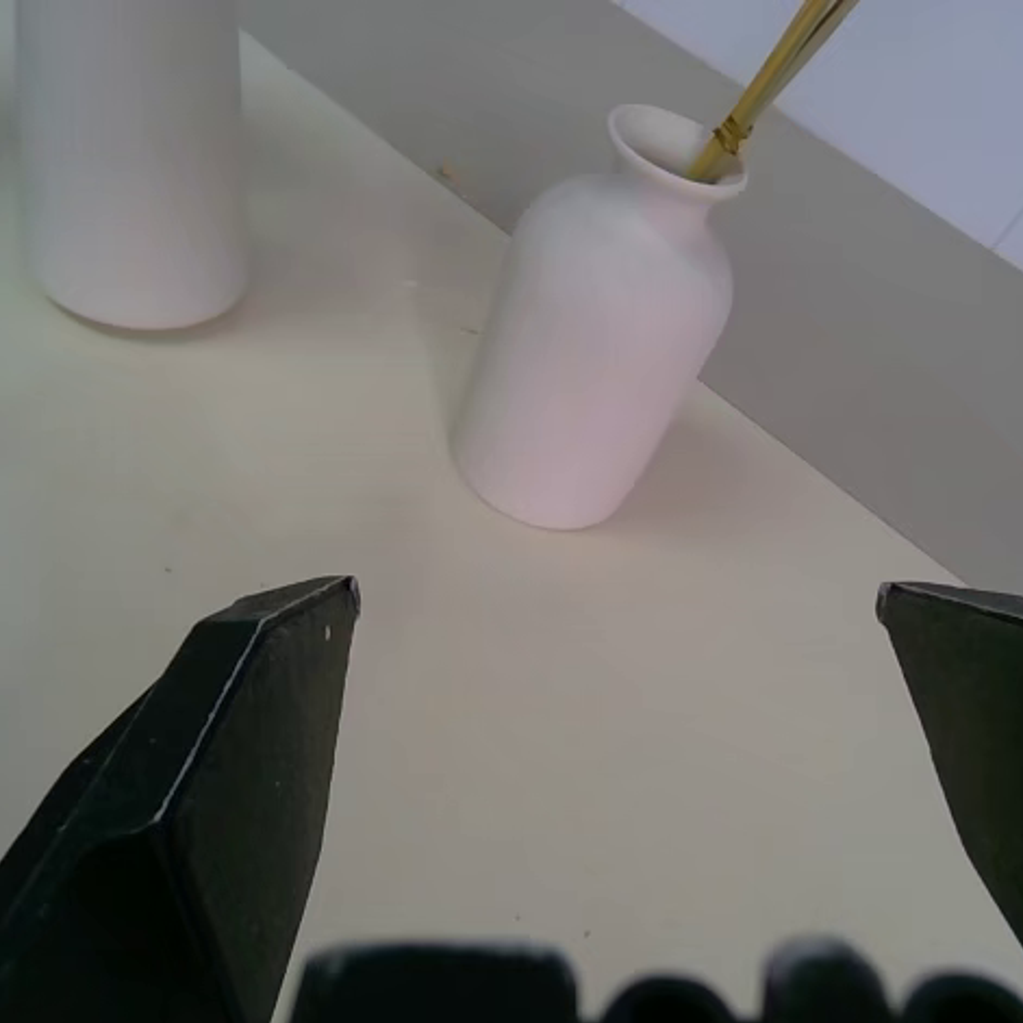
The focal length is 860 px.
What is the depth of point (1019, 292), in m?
0.67
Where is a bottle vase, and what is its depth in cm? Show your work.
Position in the image: (587, 346)
Opposite edges: (515, 515), (688, 121)
Span in the image = sqrt((688 - 515)**2 + (515 - 121)**2) = 430 px
Real span ~ 14.7 cm
Distance from the camera = focal length * real span / span in the image = 860 * 14.7 / 430 = 29.4 cm
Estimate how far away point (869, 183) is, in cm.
71.2
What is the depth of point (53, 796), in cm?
6.0
